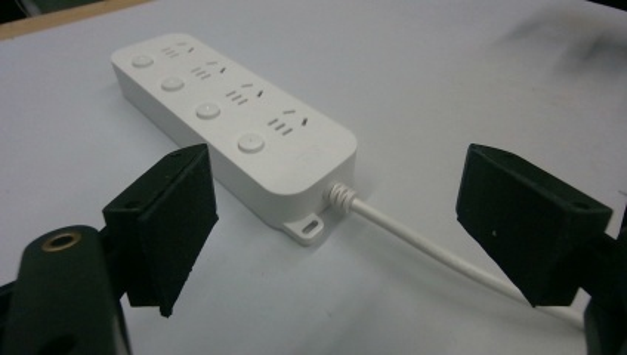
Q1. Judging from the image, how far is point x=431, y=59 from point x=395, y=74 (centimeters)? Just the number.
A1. 5.6

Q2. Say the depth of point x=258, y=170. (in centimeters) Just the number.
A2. 16.8

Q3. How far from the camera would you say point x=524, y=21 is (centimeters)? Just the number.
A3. 41.5

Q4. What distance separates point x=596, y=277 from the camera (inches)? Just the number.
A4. 2.6

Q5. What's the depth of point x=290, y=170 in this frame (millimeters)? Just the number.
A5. 169

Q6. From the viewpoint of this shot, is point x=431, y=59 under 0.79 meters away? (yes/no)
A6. Yes.

